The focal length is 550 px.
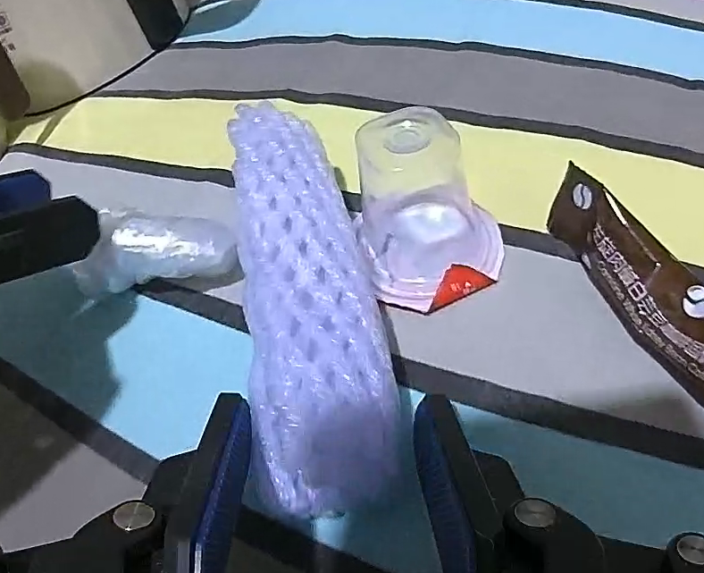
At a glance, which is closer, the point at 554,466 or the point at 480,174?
the point at 554,466

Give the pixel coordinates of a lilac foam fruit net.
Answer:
(311, 299)

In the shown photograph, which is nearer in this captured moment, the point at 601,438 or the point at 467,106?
the point at 601,438

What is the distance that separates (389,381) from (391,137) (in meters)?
0.061

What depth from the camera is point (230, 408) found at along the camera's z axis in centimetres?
11.3

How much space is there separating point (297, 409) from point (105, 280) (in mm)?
90

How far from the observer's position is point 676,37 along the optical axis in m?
0.206

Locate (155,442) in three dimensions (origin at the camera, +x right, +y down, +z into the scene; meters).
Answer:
(-0.053, 0.043, 0.140)

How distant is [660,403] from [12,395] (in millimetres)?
196

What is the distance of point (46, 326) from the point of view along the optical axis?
0.175 metres

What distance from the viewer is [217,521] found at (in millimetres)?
83

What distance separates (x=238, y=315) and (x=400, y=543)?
0.270 feet

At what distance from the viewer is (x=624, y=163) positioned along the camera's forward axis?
168 mm

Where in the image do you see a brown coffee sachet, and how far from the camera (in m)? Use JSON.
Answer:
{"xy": [673, 299], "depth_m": 0.121}

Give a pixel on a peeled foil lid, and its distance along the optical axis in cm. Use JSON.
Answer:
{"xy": [463, 283], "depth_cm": 14.9}

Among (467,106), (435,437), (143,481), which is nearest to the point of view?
(435,437)

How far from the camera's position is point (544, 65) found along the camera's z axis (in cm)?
20.8

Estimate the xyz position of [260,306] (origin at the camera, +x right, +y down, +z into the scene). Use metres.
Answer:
(-0.022, 0.005, 0.129)

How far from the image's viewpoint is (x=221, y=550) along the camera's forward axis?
81 mm

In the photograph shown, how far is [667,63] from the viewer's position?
19.5 centimetres
